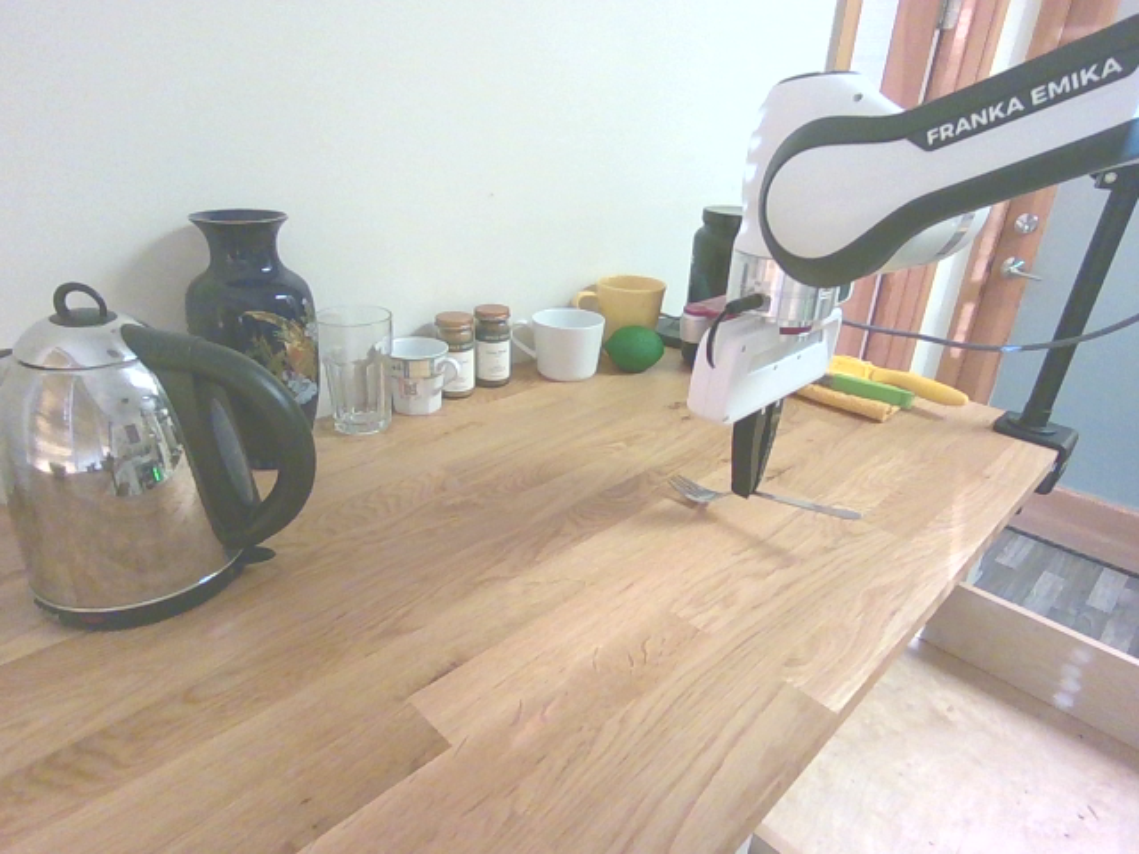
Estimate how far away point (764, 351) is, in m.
0.561
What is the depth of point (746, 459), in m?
0.631
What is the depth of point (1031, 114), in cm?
33.9
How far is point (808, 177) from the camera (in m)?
0.407
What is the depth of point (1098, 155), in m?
0.329
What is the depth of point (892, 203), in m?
0.386
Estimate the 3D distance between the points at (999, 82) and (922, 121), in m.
0.036
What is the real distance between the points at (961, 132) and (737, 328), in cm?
20.0
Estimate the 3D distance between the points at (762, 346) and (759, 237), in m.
0.084
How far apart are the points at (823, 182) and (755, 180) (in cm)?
13.7
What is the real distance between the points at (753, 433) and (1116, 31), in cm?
36.0
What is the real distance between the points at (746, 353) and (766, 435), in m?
0.122
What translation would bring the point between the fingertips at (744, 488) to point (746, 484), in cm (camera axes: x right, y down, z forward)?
-0.2, -0.4, -1.4
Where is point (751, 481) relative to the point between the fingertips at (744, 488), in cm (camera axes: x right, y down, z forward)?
0.2, -0.8, -2.0
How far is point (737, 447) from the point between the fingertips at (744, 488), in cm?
4.8
